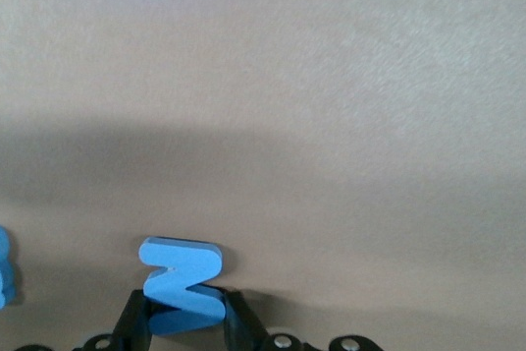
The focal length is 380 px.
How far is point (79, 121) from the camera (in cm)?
15.1
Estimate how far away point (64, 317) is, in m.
0.164
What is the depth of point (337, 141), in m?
0.143
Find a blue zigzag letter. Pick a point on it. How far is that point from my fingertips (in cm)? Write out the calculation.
Where the fingertips would meet: at (190, 308), depth: about 16.4 cm
Blue zigzag letter: at (187, 262), depth: about 14.2 cm
Forward = object depth - fingertip depth = 14.2 - 16.4 = -2.2 cm
Right of the fingertips: about 0.0 cm
Down from the fingertips: about -2.5 cm
Distance = sqrt(forward^2 + right^2 + down^2) = sqrt((-2.2)^2 + 0.0^2 + (-2.5)^2) = 3.3 cm
